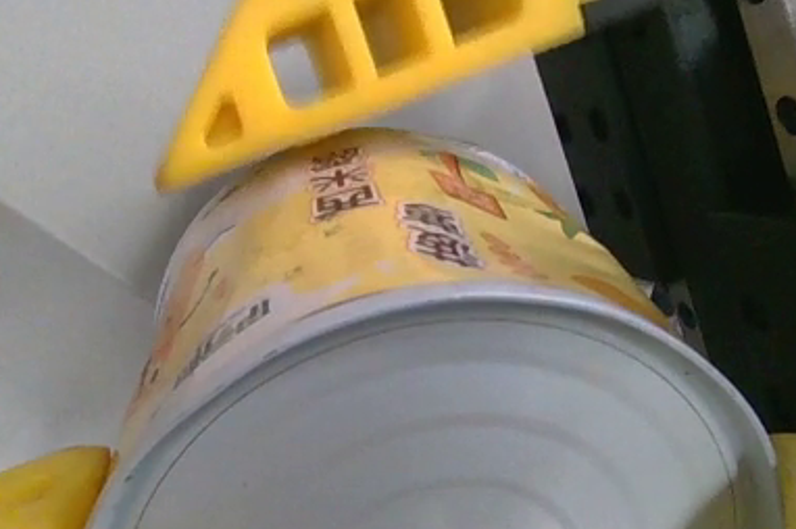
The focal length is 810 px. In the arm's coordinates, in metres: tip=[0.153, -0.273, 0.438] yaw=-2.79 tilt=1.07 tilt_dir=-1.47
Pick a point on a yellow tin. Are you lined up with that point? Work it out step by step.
Yellow tin: at (440, 402)
Spot straight below the gripper: (441, 491)
Error right in the picture ≈ -0.007 m
Error up in the picture ≈ 0.005 m
Picture right, in the arm's axes = (cos(yaw), sin(yaw)) = (cos(-2.79), sin(-2.79)) = (-0.939, -0.344)
Picture up, in the arm's axes = (-sin(yaw), cos(yaw)) = (0.344, -0.939)
Move = error right × picture right + error up × picture up = -0.007 × (-0.939, -0.344) + 0.005 × (0.344, -0.939) = (0.008, -0.002) m
Target = tip + move = (0.153, -0.273) + (0.008, -0.002) = (0.161, -0.275) m
Distance to move = √(0.008² + (-0.002)²) = 0.008 m
Lined up (within 0.02 m)? 0.008 < 0.02, so yes
